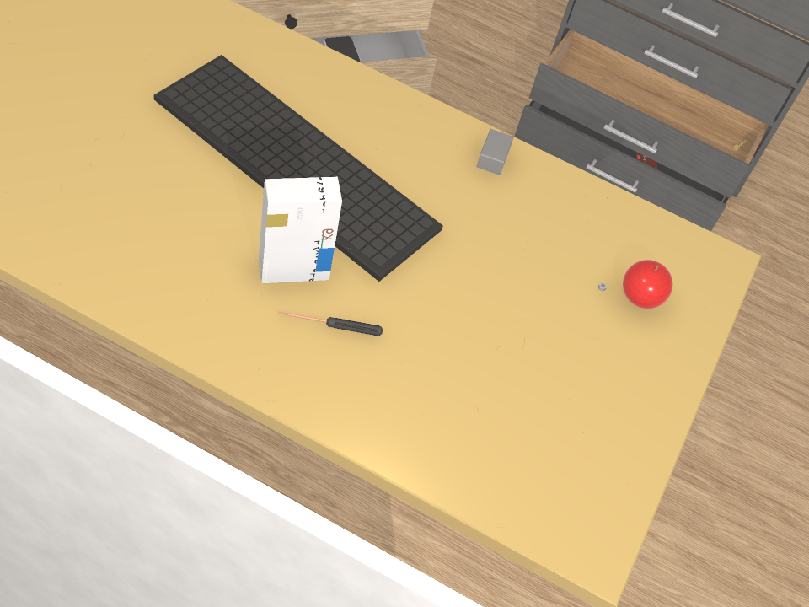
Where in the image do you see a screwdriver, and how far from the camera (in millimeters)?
(345, 324), 1387 millimeters

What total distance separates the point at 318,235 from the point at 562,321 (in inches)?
13.67

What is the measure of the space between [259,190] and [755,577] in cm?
137.4

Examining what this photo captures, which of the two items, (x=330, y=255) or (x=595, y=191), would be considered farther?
(x=595, y=191)

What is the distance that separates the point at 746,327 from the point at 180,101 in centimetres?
159.0

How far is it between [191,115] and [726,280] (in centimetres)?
78.3

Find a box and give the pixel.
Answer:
[298, 228]

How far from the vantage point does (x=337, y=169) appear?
1529 mm

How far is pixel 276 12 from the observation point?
7.959 feet

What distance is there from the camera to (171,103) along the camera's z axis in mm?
1558

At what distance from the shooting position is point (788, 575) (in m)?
2.27

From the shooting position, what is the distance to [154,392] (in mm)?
2285

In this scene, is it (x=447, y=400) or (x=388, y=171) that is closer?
(x=447, y=400)

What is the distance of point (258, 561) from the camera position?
113.0 cm

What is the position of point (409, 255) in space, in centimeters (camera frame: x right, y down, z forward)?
(0.7, -6.5, 147.6)

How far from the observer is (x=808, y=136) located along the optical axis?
3055 millimetres

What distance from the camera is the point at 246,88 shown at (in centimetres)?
159.3

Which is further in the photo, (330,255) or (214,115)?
(214,115)

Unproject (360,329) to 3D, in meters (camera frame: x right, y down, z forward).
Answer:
(-0.056, 0.032, 1.389)
